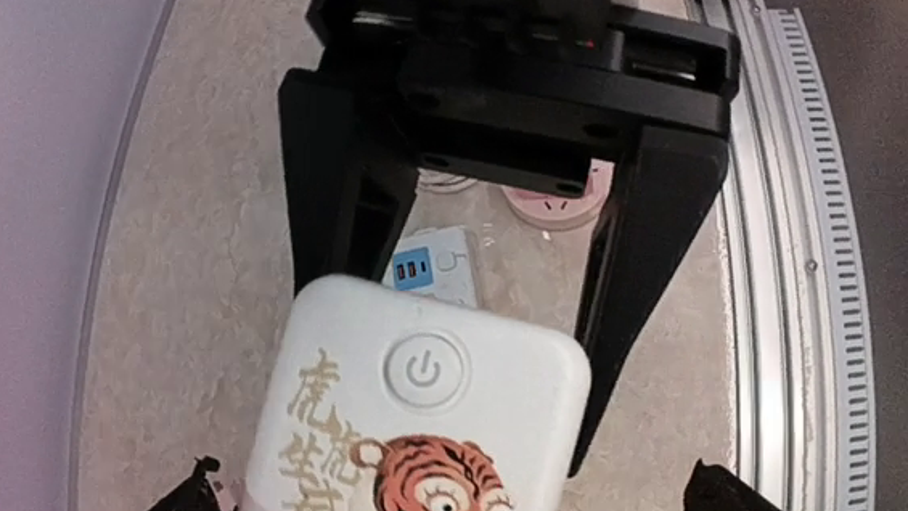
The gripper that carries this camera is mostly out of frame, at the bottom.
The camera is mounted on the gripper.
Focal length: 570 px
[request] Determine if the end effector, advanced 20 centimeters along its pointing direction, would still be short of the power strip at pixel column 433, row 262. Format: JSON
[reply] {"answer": true}
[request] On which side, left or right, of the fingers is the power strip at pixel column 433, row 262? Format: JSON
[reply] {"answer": "left"}
